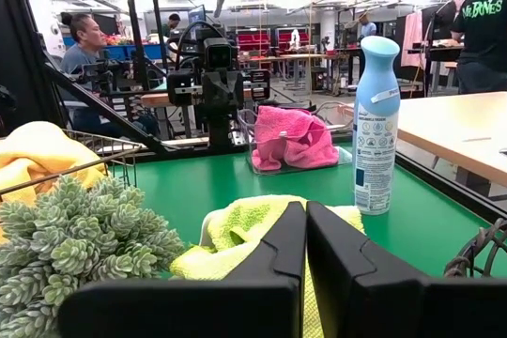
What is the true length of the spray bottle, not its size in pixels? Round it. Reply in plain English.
The longest side of the spray bottle is approximately 25 centimetres.

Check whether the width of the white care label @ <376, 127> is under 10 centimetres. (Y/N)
Y

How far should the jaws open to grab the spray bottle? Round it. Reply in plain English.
The spray bottle is approximately 6 centimetres in width.

